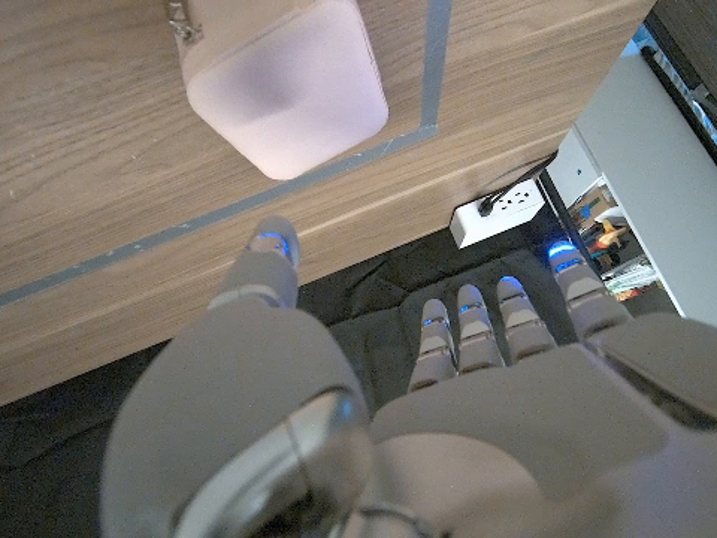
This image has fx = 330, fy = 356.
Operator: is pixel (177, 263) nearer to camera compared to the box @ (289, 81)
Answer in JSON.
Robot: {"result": false}
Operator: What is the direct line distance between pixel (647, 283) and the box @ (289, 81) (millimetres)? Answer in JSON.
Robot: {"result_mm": 1761}
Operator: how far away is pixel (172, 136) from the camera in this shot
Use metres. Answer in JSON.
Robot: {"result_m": 0.252}
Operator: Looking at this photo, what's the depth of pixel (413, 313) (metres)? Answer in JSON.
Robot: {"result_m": 0.650}
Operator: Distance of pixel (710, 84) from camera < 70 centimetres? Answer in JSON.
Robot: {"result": false}
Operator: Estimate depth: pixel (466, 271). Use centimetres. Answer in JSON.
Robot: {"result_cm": 65.1}
